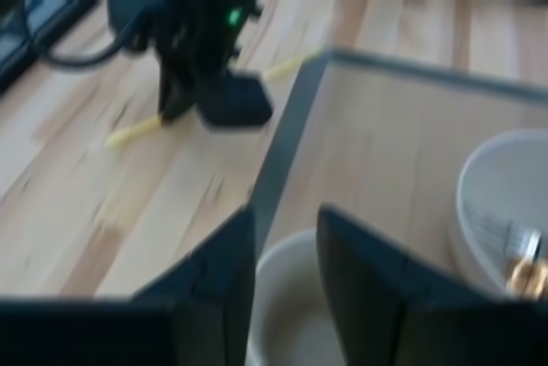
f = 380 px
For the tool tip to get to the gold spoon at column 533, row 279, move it 7.7 in to the right, 4.7 in down and 5.2 in forward.
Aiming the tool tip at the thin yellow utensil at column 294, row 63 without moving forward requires 1.4 in to the right and 0.5 in up.
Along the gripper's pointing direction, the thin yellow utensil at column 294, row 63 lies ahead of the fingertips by 14.4 in.
